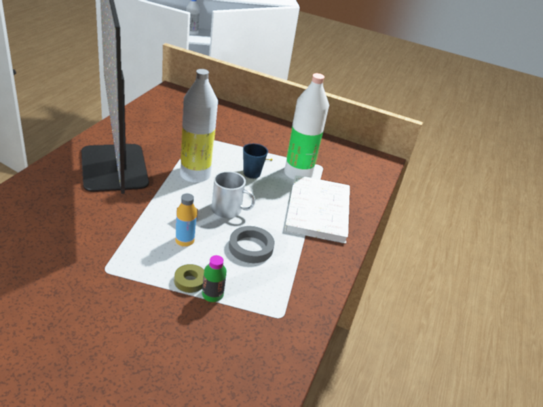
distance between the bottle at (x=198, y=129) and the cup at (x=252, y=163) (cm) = 19
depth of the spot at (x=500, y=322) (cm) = 245
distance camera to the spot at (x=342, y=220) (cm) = 142
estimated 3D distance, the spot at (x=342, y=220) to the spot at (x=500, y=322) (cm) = 143
